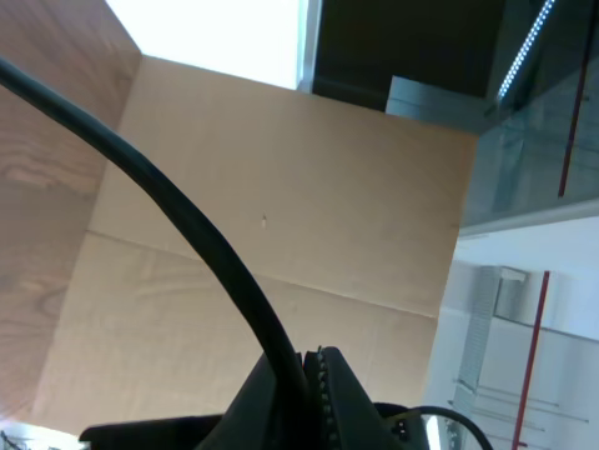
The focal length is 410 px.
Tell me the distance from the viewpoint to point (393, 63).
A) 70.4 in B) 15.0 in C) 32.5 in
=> C)
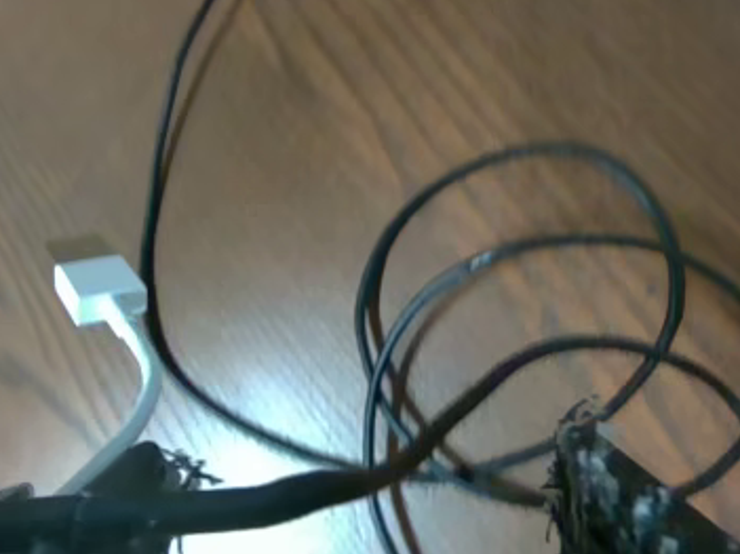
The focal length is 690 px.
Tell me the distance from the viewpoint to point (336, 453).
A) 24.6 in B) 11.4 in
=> B)
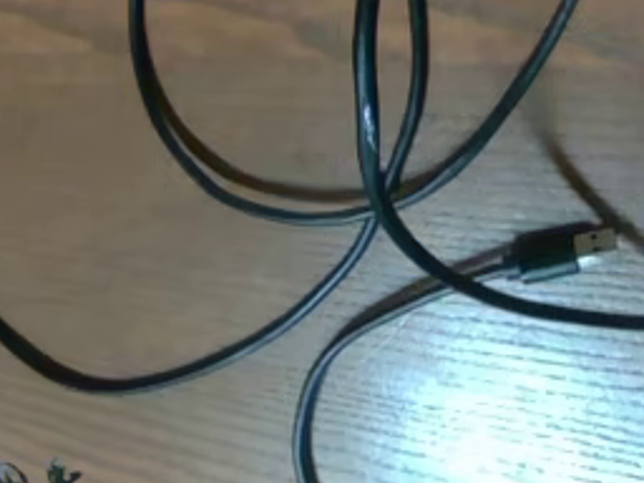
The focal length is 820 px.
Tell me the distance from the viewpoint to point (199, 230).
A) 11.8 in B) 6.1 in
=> A)
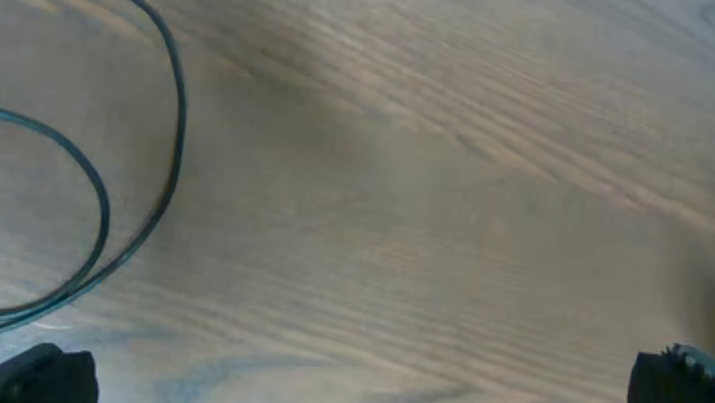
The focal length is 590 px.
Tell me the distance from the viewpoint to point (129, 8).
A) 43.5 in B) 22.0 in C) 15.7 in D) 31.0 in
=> C)
